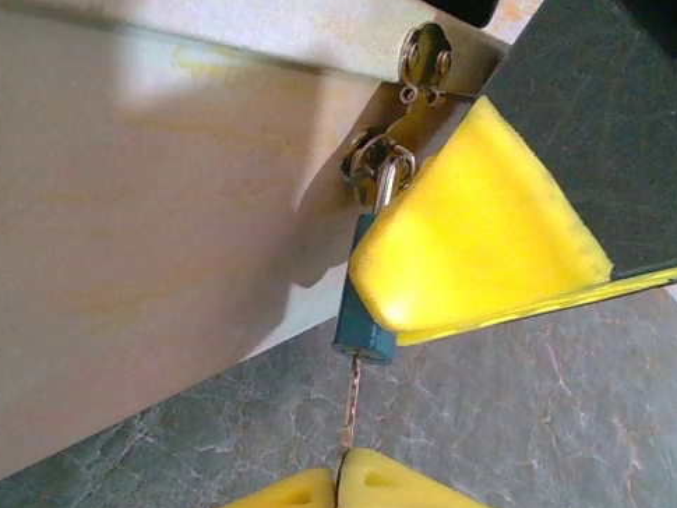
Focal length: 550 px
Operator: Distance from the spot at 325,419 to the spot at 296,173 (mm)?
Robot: approx. 142 millimeters
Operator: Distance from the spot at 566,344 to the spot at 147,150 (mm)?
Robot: approx. 369 millimeters
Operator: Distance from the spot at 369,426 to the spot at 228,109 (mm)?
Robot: approx. 180 millimeters
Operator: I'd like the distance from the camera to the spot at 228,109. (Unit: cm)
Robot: approx. 7.4 centimeters
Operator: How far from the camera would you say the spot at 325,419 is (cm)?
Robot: approx. 21.6 centimeters
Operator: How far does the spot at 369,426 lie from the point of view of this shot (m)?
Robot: approx. 0.227 meters
